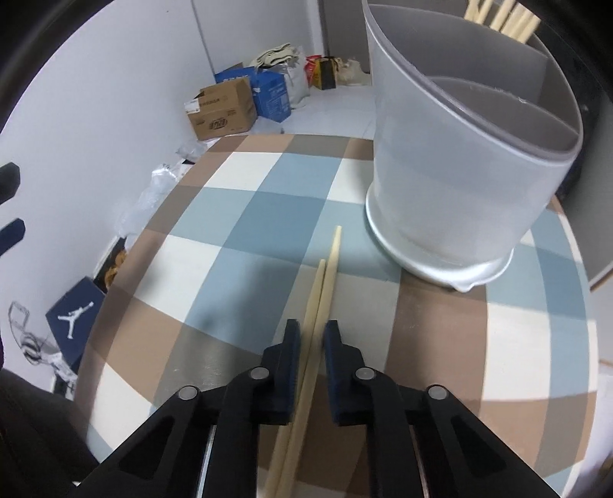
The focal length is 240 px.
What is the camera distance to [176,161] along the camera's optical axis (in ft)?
2.850

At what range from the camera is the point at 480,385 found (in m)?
0.097

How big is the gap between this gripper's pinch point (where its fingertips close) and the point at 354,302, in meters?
0.028

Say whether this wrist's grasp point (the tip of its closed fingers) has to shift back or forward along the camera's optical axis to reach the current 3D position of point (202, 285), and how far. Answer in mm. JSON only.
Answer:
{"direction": "forward", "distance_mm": 22}

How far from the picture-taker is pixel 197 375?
0.389ft

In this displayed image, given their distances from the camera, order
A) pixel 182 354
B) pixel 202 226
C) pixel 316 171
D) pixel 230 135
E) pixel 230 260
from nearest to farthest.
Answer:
pixel 182 354 → pixel 230 260 → pixel 202 226 → pixel 316 171 → pixel 230 135

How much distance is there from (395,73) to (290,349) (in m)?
0.115

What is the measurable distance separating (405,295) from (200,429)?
12.4 cm

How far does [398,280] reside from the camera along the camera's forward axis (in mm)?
139

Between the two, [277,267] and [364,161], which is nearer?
[277,267]

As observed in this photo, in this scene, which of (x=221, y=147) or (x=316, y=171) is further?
(x=221, y=147)

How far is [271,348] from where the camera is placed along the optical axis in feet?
0.321

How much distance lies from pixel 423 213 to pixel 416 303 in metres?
0.058

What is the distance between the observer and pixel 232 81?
770 mm

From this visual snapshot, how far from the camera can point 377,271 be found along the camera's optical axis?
0.473ft

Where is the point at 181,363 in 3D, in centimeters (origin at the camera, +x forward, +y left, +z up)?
(12.3, 8.3, -6.2)

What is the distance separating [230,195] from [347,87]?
5.882 ft

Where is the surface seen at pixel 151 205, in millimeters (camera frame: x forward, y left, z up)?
(668, 565, 213)

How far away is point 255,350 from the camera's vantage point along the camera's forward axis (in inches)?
4.95

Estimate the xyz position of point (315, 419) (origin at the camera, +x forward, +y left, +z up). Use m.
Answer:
(0.102, -0.002, -0.078)

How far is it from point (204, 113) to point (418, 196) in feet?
3.415

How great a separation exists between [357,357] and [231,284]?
0.096 m

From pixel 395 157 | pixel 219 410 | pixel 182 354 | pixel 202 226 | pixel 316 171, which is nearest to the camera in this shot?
pixel 219 410

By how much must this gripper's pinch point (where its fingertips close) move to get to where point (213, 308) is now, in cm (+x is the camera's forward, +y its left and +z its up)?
(1.2, 6.5, 0.9)

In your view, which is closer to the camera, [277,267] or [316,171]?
[277,267]

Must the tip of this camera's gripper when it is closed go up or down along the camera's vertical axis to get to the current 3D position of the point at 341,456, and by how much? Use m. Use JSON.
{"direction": "down", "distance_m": 0.060}

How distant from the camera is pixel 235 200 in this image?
193 millimetres
